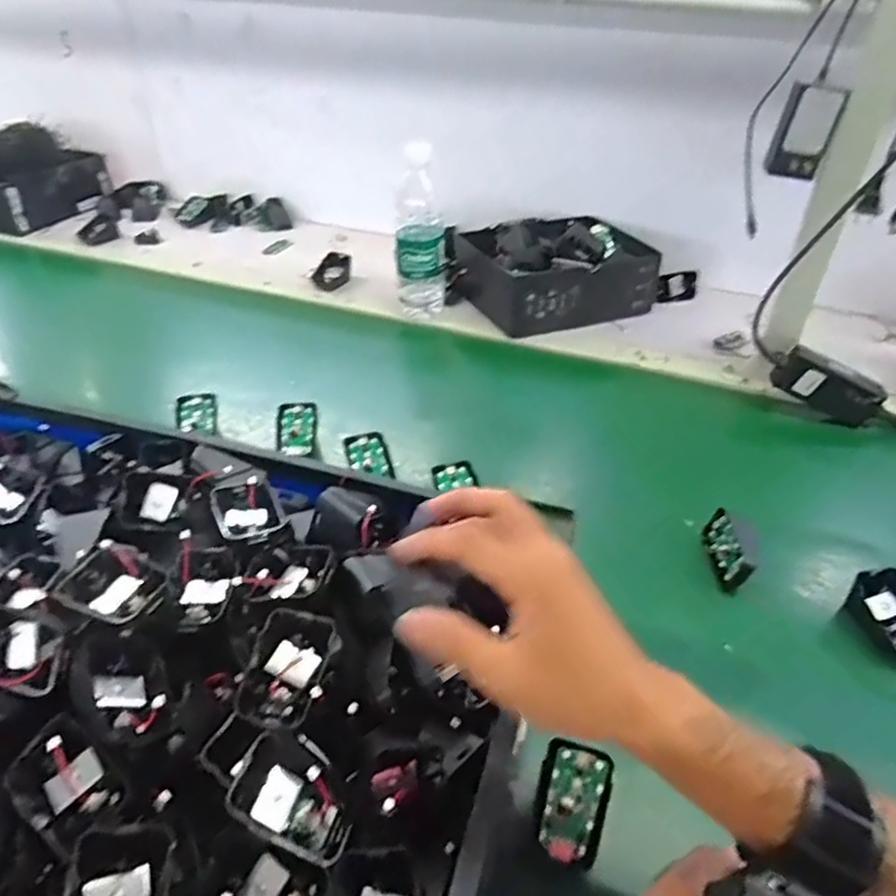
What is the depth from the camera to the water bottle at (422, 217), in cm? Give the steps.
Edge pixels: (412, 141), (427, 314)
Physical span across the view ≈ 24.0 cm
Span in the image = √((427 − 412)² + (314 − 141)²) = 174 px
Focal length ≈ 660 px
Distance = focal length × physical span / span in the image = 660 × 24.0 / 174 = 91.0 cm
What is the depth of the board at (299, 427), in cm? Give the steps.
Edge pixels: (298, 402), (298, 457)
Physical span across the view ≈ 5.9 cm
Span in the image = 457 − 402 = 55 px
Distance = focal length × physical span / span in the image = 660 × 5.9 / 55 = 70.8 cm
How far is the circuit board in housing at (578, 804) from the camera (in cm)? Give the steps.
Edge pixels: (584, 745), (556, 862)
Physical span across the view ≈ 7.6 cm
Span in the image = √((584 − 556)² + (862 − 745)²) = 120 px
Distance = focal length × physical span / span in the image = 660 × 7.6 / 120 = 41.8 cm
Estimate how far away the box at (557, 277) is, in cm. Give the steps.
Edge pixels: (456, 289), (659, 252)
Physical span across the view ≈ 30.1 cm
Span in the image = √((659 − 456)² + (289 − 252)²) = 206 px
Distance = focal length × physical span / span in the image = 660 × 30.1 / 206 = 96.4 cm
